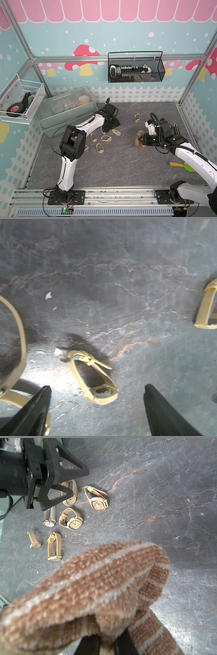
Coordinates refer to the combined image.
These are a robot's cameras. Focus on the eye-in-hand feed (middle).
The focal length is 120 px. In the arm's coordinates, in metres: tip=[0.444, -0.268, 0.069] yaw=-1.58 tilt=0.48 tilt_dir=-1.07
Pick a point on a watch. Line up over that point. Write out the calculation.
Watch: pixel (97, 388)
Spot straight below the gripper: (78, 359)
Error right in the image ~ 0.022 m
Error up in the image ~ -0.041 m
Image right, in the arm's axes = (cos(yaw), sin(yaw)) = (cos(-1.58), sin(-1.58)) = (-0.009, -1.000)
Image up, in the arm's axes = (-sin(yaw), cos(yaw)) = (1.000, -0.009)
Move = error right * image right + error up * image up = 0.022 * (-0.009, -1.000) + (-0.041) * (1.000, -0.009) = (-0.041, -0.022) m
New position = tip + move = (0.444, -0.268) + (-0.041, -0.022) = (0.403, -0.290) m
Length of the move = sqrt((-0.041)**2 + (-0.022)**2) = 0.047 m
Already lined up (within 0.02 m)? 0.047 >= 0.02, so no
